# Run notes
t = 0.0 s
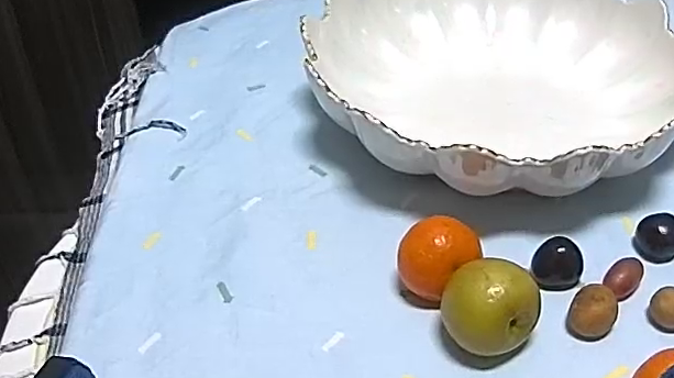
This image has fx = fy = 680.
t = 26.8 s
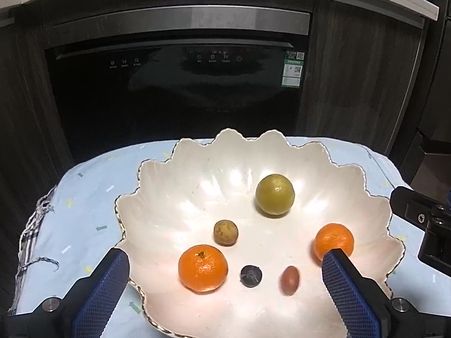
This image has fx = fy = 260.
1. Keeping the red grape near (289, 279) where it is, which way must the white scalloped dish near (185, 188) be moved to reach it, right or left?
right
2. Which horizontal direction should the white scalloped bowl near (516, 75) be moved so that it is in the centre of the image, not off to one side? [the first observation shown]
left
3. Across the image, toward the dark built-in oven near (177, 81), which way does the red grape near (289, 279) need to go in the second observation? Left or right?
left
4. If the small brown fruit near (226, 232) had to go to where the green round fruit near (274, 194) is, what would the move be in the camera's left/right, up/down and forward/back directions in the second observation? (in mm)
right 55, up 38 and forward 25
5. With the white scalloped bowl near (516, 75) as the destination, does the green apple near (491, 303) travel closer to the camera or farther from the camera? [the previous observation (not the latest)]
farther
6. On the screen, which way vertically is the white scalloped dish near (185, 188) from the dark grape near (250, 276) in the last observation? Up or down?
up
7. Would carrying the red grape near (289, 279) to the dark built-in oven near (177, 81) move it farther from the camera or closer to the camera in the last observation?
farther
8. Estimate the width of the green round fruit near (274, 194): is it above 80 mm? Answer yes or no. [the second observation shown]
No
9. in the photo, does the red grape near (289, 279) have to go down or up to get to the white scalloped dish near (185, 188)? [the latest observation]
up
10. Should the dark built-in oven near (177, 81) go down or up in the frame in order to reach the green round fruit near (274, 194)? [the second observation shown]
down
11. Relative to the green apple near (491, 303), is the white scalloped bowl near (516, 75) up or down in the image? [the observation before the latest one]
up
